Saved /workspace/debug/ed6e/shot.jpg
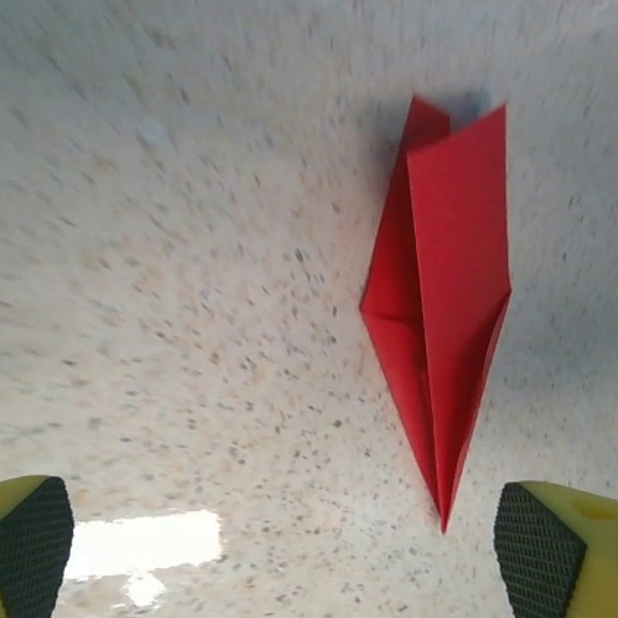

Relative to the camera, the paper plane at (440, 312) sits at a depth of 244 mm.
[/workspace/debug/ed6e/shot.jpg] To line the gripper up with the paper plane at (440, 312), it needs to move 67 mm right.
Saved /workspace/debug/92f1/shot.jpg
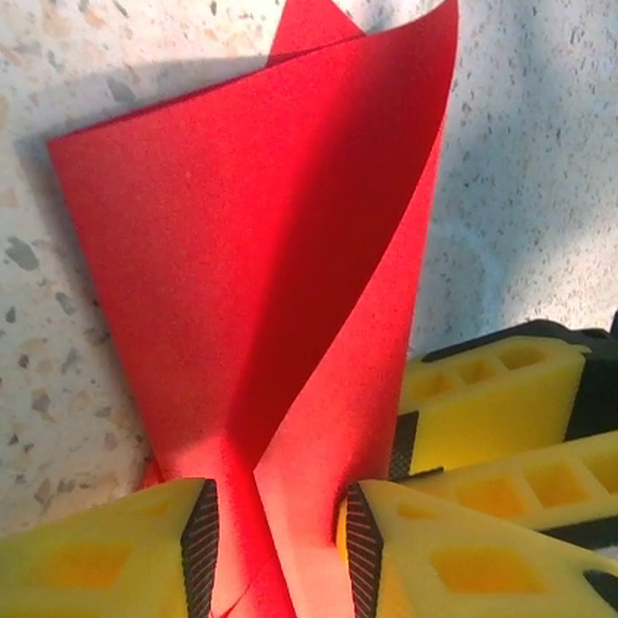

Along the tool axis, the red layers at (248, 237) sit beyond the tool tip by 23 mm.
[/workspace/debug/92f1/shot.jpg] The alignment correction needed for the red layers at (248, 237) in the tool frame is 6 mm left and 38 mm up.
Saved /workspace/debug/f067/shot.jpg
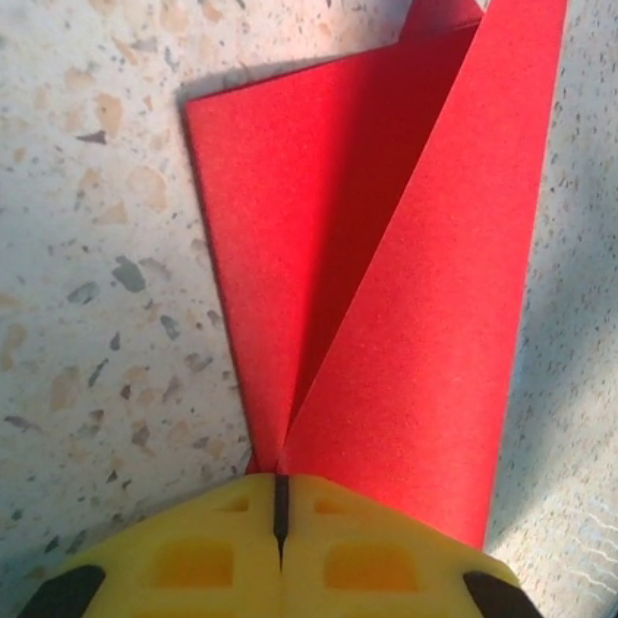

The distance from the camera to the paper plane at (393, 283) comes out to 96 mm.
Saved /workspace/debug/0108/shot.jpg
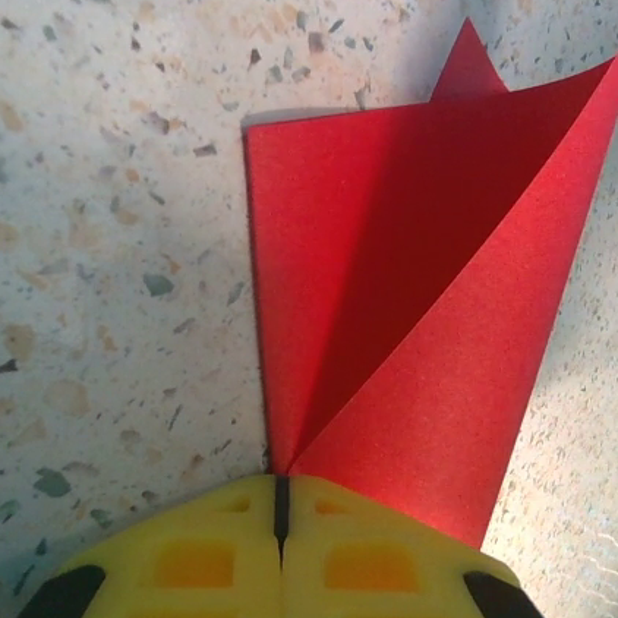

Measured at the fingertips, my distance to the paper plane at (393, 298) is 39 mm.
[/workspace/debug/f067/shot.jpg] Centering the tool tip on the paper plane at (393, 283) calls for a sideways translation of 18 mm right.
